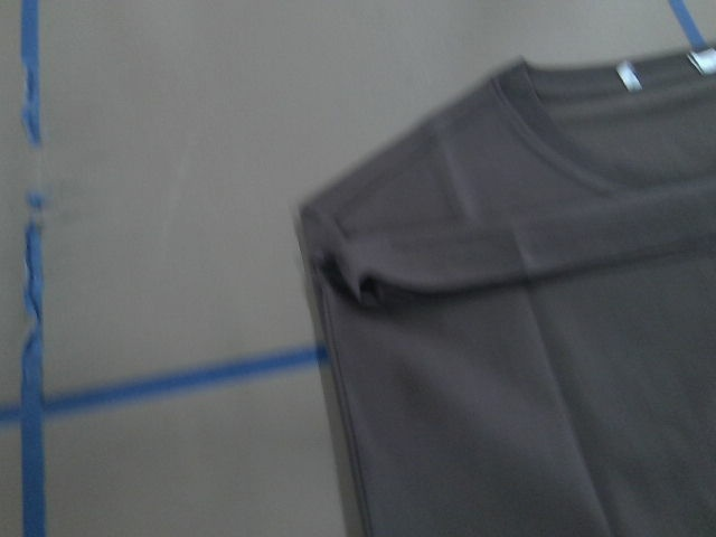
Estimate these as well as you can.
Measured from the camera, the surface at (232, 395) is 24.4 cm away.
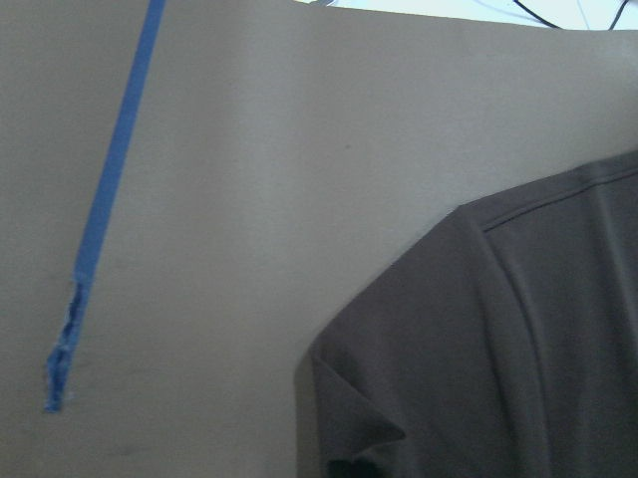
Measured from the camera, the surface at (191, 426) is 18.7 cm away.
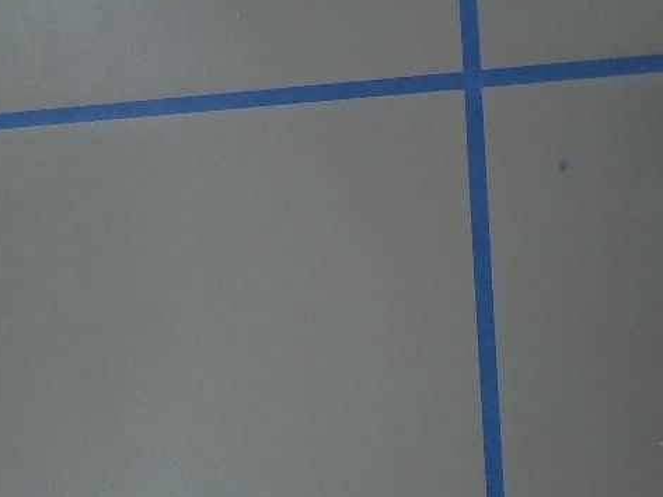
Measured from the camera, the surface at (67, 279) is 41.1 cm away.
